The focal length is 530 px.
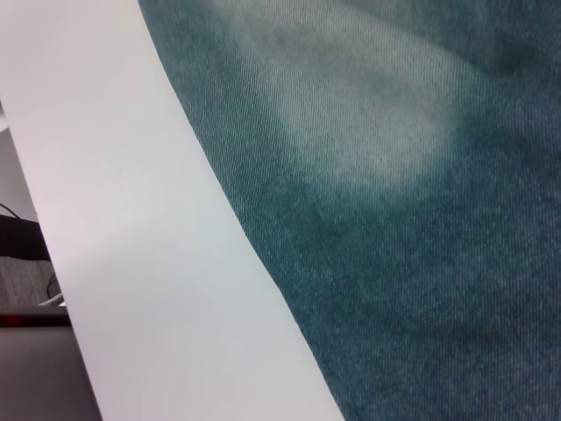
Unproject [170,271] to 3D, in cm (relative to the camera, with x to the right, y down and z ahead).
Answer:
(-5.5, 2.8, 25.2)

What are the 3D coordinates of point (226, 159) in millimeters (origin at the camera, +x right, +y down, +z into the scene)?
(-27, -24, 241)

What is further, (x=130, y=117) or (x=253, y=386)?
(x=130, y=117)

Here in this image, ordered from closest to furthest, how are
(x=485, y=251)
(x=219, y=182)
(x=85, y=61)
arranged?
(x=485, y=251), (x=219, y=182), (x=85, y=61)

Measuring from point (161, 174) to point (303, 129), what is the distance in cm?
8.0

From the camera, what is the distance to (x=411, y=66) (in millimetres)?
211

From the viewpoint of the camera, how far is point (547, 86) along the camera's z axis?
0.618 ft

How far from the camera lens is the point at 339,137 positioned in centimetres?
22.2

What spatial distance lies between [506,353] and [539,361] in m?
0.010

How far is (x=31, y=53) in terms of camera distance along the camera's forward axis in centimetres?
31.8

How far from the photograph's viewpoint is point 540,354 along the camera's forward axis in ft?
0.593

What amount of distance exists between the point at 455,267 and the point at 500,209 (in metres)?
0.026

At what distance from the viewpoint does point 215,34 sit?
0.841 ft

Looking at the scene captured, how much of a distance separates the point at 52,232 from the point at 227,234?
10.7 cm

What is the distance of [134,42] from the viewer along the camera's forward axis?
11.29 inches

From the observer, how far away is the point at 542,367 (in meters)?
0.180

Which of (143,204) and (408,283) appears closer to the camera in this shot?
(408,283)

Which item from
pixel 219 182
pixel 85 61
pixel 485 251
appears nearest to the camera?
pixel 485 251

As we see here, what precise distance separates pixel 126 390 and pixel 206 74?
15.3cm

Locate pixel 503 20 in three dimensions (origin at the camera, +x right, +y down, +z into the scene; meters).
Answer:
(0.079, -0.070, 0.195)

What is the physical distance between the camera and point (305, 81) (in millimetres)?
233

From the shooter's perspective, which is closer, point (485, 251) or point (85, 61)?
point (485, 251)

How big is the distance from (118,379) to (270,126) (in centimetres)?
13.8
